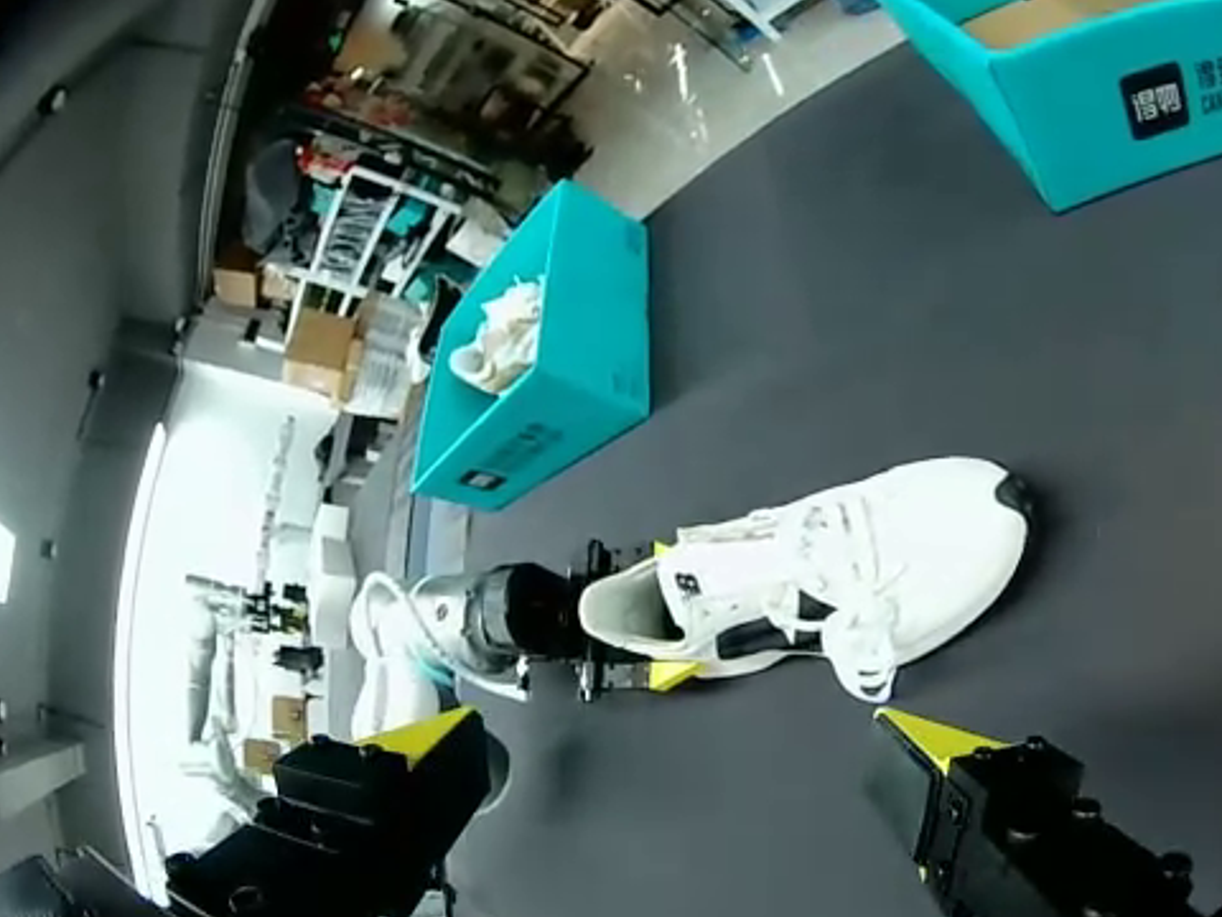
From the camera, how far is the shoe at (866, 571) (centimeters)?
26.9 cm
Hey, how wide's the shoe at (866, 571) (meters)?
0.098 m
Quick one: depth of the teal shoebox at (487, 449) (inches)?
23.3 in
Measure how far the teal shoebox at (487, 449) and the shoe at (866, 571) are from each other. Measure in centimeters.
47.0 cm
